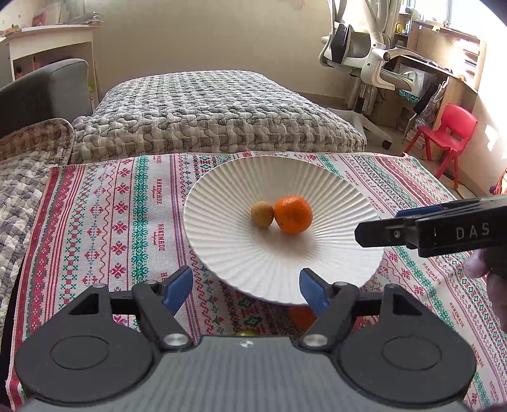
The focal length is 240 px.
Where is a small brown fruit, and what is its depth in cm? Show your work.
Pixel: (261, 212)
Opposite edges: (262, 201), (262, 227)
Apparent span = 227 - 201 = 26 px
Real span ≈ 2.9 cm
Depth = focal length × real span / apparent span = 240 × 2.9 / 26 = 26.8 cm
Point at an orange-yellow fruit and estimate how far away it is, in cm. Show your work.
Pixel: (293, 210)
Opposite edges: (282, 198), (304, 231)
Apparent span = √((304 - 282)² + (231 - 198)²) = 40 px
Real span ≈ 4.2 cm
Depth = focal length × real span / apparent span = 240 × 4.2 / 40 = 25.2 cm
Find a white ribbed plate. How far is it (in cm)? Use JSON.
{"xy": [261, 262], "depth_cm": 22.1}
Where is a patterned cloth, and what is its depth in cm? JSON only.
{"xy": [110, 223], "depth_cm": 24.0}
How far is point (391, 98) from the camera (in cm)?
157.8
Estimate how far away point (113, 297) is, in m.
0.083
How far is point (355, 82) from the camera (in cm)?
166.4
